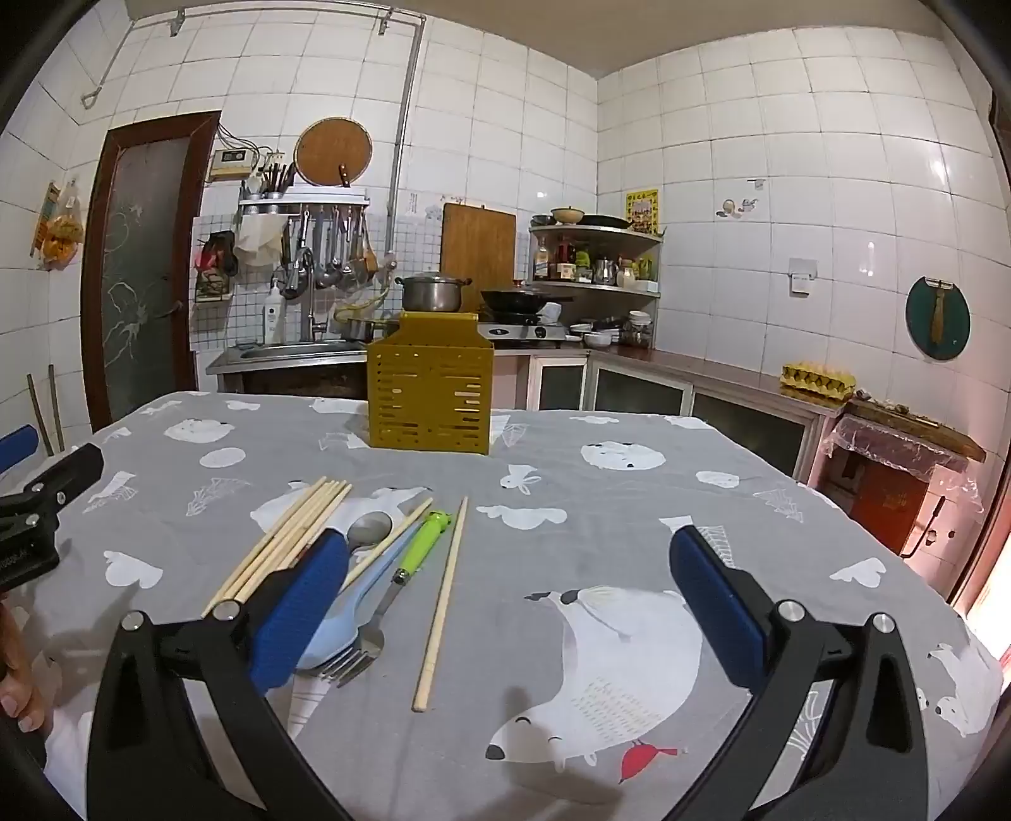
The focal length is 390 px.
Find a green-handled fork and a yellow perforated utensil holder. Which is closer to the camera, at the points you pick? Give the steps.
Green-handled fork: at (370, 640), depth ≈ 18.6 cm
Yellow perforated utensil holder: at (429, 374), depth ≈ 45.1 cm
Compare the depths: 18.6 < 45.1
Closer to the camera: green-handled fork
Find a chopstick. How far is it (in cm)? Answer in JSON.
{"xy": [426, 677], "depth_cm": 16.6}
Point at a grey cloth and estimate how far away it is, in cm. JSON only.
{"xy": [517, 653], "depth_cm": 18.9}
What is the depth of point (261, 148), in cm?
116.6
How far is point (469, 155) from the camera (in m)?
1.738
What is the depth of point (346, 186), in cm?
144.8
